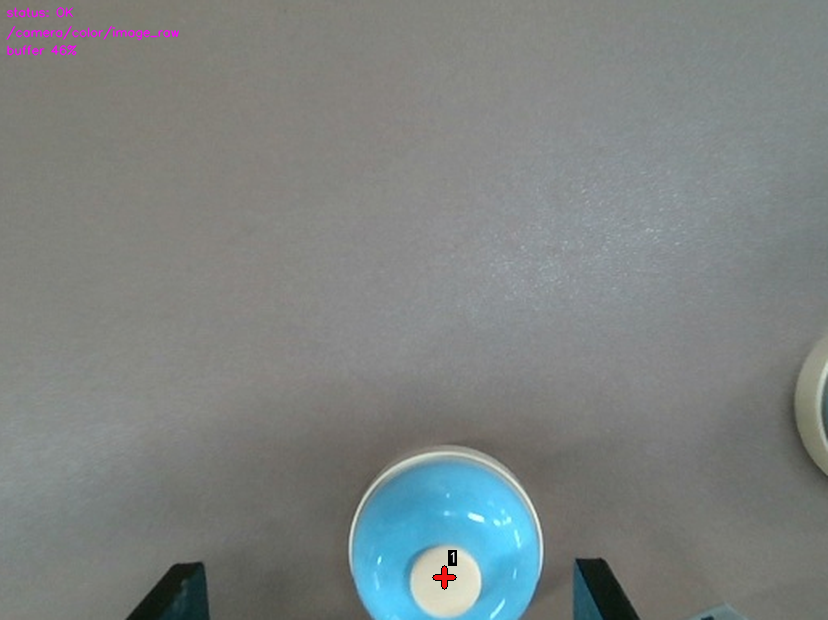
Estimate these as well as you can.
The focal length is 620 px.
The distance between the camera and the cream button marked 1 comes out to 6.9 inches.
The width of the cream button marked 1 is 0.8 inches.
